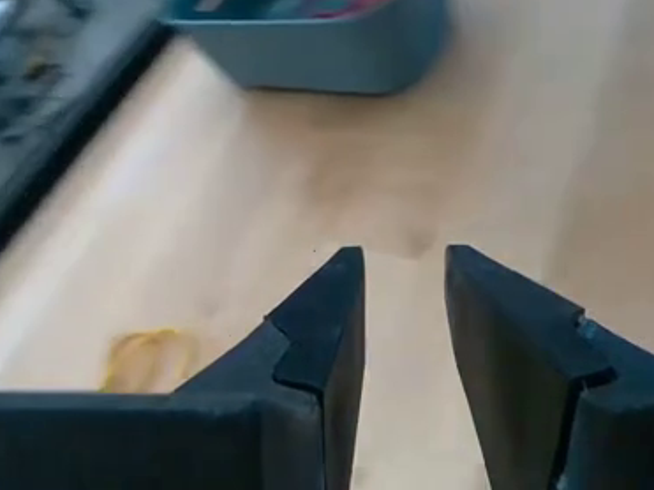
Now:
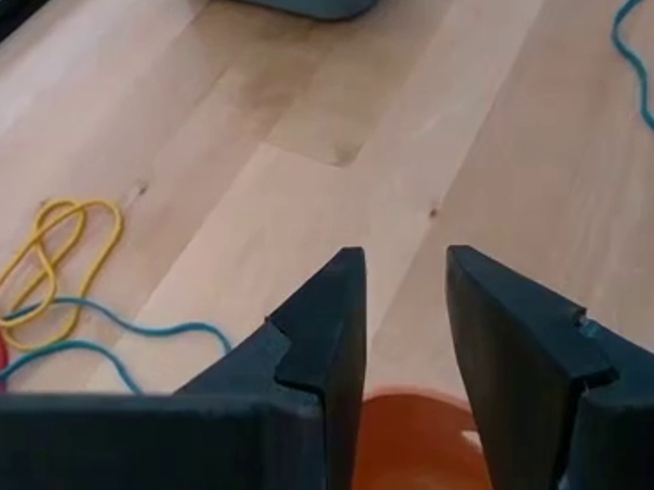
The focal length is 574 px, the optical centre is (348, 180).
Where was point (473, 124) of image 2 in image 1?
[560, 187]
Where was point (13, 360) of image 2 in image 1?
out of view
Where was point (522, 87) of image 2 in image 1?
[611, 134]
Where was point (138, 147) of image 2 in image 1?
[203, 263]
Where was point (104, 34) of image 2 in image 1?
[163, 146]
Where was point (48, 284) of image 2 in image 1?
hidden
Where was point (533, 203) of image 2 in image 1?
[651, 276]
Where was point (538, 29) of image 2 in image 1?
[617, 62]
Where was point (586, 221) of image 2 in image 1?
out of view
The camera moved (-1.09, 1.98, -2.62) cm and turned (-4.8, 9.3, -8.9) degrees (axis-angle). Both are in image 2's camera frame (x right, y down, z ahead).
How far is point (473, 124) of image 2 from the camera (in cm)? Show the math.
Same point in image 1: (560, 187)
Lens distortion: small
Corrected for the turn = (560, 187) rotated by (4.8, -9.3, 8.9) degrees = (460, 164)
Shift in y = 164 − 124 = 40 px
Pixels from centre = 164 − 180 = -16 px
Depth = (focal length × move down − pixels from centre × move ahead) ÷ shift = (574 × 1.98 − (-16) × (-2.62)) ÷ 40 = (1136.52 − 41.92) ÷ 40 = 1094.6 ÷ 40 = 27.4 cm
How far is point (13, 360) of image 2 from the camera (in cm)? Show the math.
Same point in image 1: out of view, so can't triangulate
Depth by eye ≈ 23.2 cm
